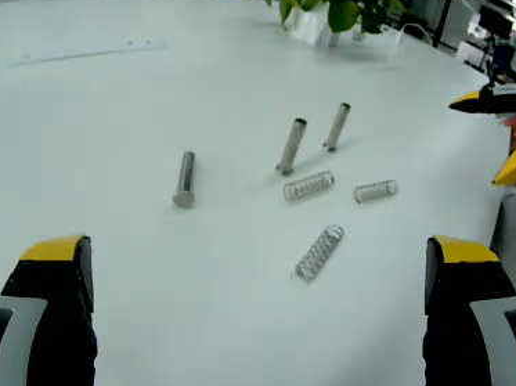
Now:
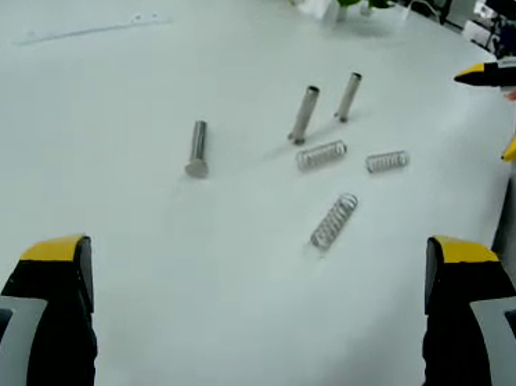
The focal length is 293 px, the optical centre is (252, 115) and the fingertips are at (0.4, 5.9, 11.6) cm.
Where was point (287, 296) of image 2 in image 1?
[272, 324]
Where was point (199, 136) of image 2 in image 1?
[188, 167]
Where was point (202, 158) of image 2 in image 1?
[190, 189]
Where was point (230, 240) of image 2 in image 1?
[216, 269]
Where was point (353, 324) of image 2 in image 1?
[339, 349]
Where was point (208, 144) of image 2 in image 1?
[195, 175]
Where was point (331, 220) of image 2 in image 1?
[316, 251]
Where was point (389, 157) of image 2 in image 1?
[377, 186]
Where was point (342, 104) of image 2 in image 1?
[331, 134]
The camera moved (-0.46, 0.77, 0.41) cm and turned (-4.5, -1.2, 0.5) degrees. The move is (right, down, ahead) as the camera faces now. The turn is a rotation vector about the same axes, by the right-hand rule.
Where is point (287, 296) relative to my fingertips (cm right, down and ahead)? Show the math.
Same point in image 1: (272, 324)
Lens distortion: too large to triangulate
Depth by eye ≈ 15.2 cm
Right of the camera ≈ 2.1 cm
Down from the camera ≈ 11.0 cm
From the fingertips = (right, down, depth) - fingertips = (2.1, 11.0, 15.2) - (0.4, 5.9, 11.6) = (1.7, 5.1, 3.6) cm
Between the fingers? no
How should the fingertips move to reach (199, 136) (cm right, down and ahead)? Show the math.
Same point in image 1: (188, 167)
Lens distortion: small
Corrected for the turn = (188, 167) rotated by (4.5, 1.2, -0.5) degrees = (195, 144)
Shift in y = 144 - 136 = 8 px, too small to triangulate
Depth by eye ≈ 24.9 cm
Right of the camera = (x - centre x) · depth / focal length = (199 - 252) · 24.9 / 293 = -4.5 cm
Down from the camera = (y - centre y) · depth / focal length = (136 - 115) · 24.9 / 293 = 1.8 cm
From the fingertips = (right, down, depth) - fingertips = (-4.5, 1.8, 24.9) - (0.4, 5.9, 11.6) = (-4.9, -4.1, 13.3) cm
Between the fingers? no
